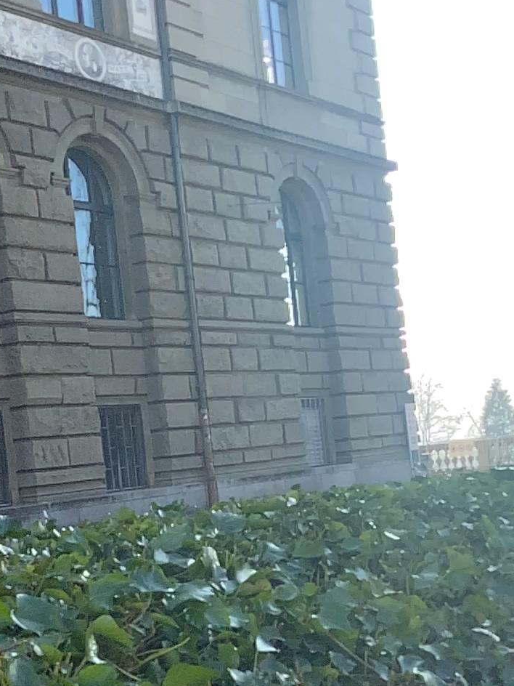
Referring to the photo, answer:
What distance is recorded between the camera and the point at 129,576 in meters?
1.45

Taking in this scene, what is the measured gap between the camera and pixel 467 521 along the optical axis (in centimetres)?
245

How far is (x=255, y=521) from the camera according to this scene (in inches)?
79.8

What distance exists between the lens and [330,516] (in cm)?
217

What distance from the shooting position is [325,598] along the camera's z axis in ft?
5.34
